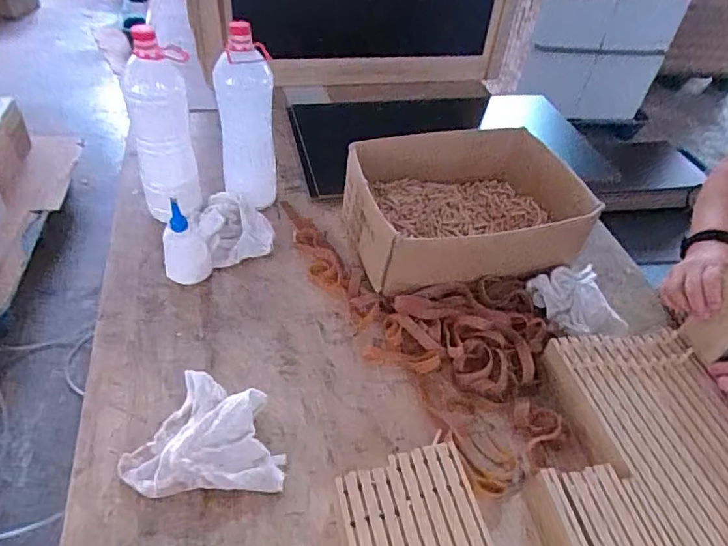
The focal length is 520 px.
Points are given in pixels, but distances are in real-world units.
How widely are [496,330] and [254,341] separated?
34.6 cm

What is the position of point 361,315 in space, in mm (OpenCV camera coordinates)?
(-4, 63, 769)

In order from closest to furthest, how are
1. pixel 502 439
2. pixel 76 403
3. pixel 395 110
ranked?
pixel 502 439 < pixel 395 110 < pixel 76 403

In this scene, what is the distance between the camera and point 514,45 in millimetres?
2460

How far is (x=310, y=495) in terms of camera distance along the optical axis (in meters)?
0.597

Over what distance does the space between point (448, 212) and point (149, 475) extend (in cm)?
59.9

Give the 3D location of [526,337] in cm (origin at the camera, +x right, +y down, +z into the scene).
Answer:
(23.5, 9.3, 74.9)

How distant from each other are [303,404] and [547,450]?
12.29 inches

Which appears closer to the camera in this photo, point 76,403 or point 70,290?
point 76,403

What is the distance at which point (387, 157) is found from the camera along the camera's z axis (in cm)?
91.8

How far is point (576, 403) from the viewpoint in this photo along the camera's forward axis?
0.659 meters

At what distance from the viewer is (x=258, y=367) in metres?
0.716

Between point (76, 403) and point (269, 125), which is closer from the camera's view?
point (269, 125)

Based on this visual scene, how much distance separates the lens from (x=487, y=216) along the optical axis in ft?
3.081

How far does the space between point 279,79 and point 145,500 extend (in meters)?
1.036

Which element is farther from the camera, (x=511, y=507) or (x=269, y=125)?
(x=269, y=125)

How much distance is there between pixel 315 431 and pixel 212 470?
0.441 ft

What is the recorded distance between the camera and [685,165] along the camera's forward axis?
7.181 feet

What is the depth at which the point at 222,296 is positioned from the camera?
2.601 ft

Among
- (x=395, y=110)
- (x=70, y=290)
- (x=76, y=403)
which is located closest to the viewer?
(x=395, y=110)

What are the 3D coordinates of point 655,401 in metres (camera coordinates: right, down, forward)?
(0.370, 0.162, 0.657)

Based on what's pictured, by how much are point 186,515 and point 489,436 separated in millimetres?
372

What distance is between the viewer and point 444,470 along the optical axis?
56.3 centimetres
